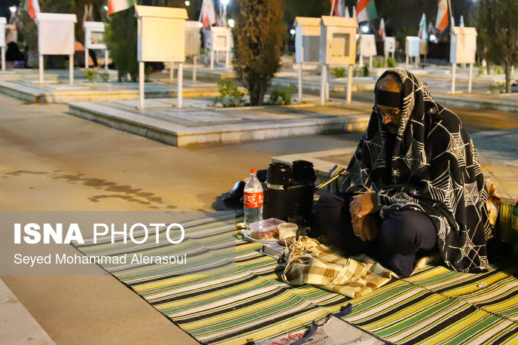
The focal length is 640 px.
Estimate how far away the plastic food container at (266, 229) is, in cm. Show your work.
Edge pixels: (249, 226), (285, 221)
Physical size across the view ≈ 27.5 cm
Size in the image = √((285 - 249)² + (226 - 221)²) = 36 px
Distance from the camera = focal length · physical size / size in the image = 640 · 27.5 / 36 = 488.9 cm
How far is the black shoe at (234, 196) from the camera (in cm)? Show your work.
Edge pixels: (236, 181), (236, 208)
Physical size across the view ≈ 24.1 cm
Size in the image = 208 - 181 = 27 px
Distance from the camera = focal length · physical size / size in the image = 640 · 24.1 / 27 = 571.3 cm
